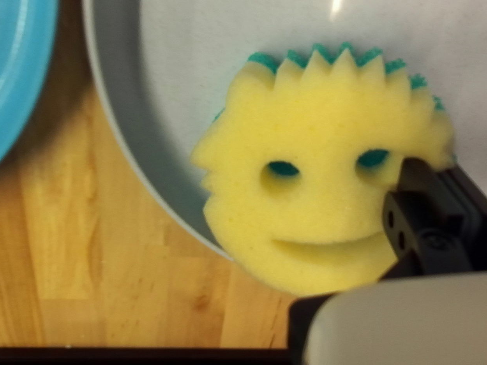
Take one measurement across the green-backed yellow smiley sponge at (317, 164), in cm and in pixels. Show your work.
Real span ≈ 9.8 cm
Edges: (252, 275), (382, 55)
Span in pixels = √((382 − 252)² + (275 − 55)²) = 256 px
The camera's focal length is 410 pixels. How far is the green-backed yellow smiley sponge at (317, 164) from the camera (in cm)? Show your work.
Distance = focal length × real span ÷ span in pixels = 410 × 9.8 ÷ 256 = 15.7 cm
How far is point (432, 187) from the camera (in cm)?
12.9
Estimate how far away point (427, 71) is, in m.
0.185
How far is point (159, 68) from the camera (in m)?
0.171
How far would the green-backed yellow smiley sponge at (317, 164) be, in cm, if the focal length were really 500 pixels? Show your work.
Distance = focal length × real span ÷ span in pixels = 500 × 9.8 ÷ 256 = 19.1 cm
